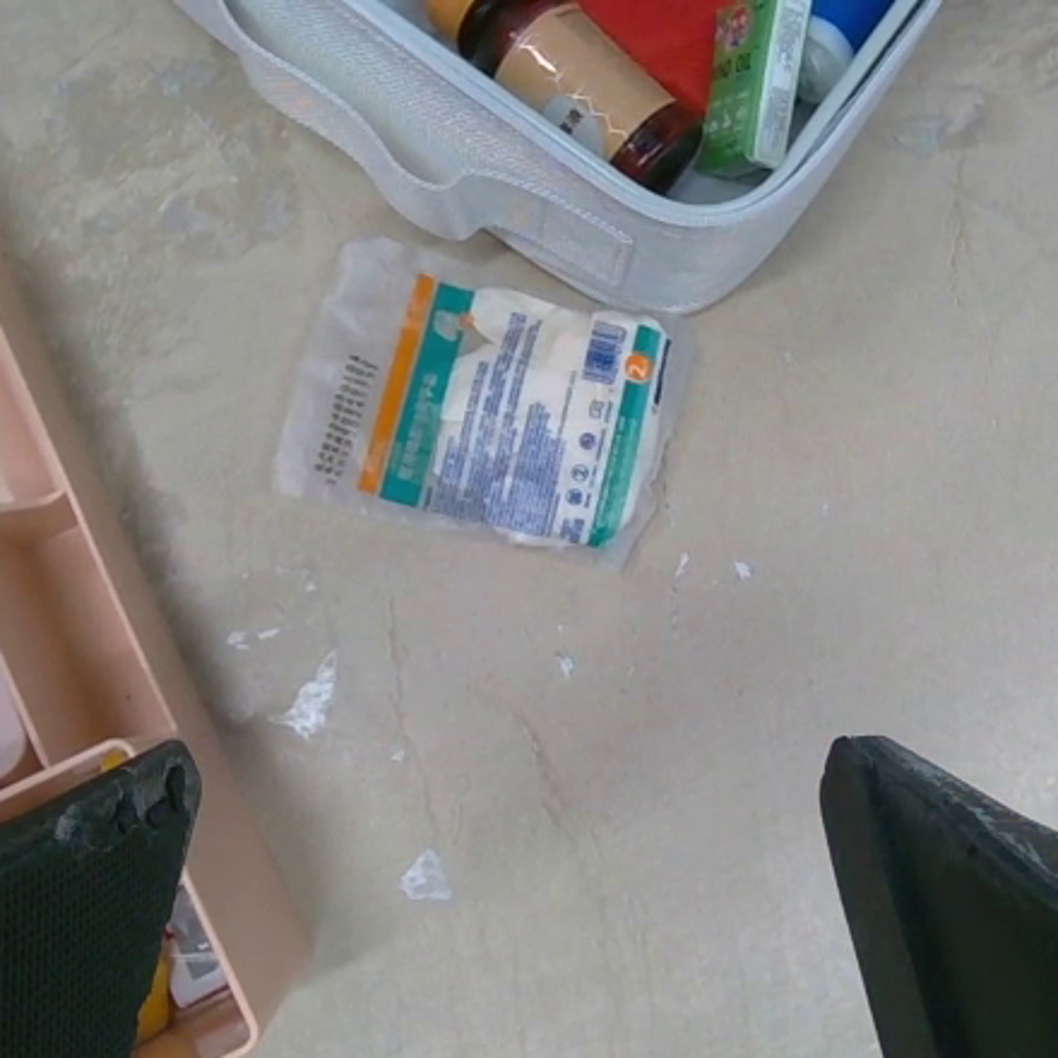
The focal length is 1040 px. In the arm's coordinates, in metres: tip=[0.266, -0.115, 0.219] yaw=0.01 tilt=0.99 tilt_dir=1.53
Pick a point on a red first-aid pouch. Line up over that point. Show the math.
Red first-aid pouch: at (669, 54)
Going straight down, the gripper lands at: (506, 756)
Offset right in the image ~ 0.053 m
Offset up in the image ~ 0.244 m
Image right, in the arm's axes = (cos(yaw), sin(yaw)) = (cos(0.01), sin(0.01)) = (1.000, 0.010)
Image up, in the arm's axes = (-sin(yaw), cos(yaw)) = (-0.010, 1.000)
Move = offset right * image right + offset up * image up = 0.053 * (1.000, 0.010) + 0.244 * (-0.010, 1.000) = (0.051, 0.245) m
Target = tip + move = (0.266, -0.115) + (0.051, 0.245) = (0.317, 0.130) m
Distance to move = sqrt(0.051**2 + 0.245**2) = 0.250 m
Lined up before the move (within 0.02 m)? 0.250 >= 0.02, so no
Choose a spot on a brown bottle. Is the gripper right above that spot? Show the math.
Brown bottle: at (614, 121)
Going straight down, the gripper lands at: (506, 756)
Offset right in the image ~ 0.030 m
Offset up in the image ~ 0.200 m
Image right, in the arm's axes = (cos(yaw), sin(yaw)) = (cos(0.01), sin(0.01)) = (1.000, 0.010)
Image up, in the arm's axes = (-sin(yaw), cos(yaw)) = (-0.010, 1.000)
Move = offset right * image right + offset up * image up = 0.030 * (1.000, 0.010) + 0.200 * (-0.010, 1.000) = (0.028, 0.200) m
Target = tip + move = (0.266, -0.115) + (0.028, 0.200) = (0.294, 0.085) m
Distance to move = sqrt(0.028**2 + 0.200**2) = 0.202 m
Lined up (within 0.02 m)? 0.202 >= 0.02, so no
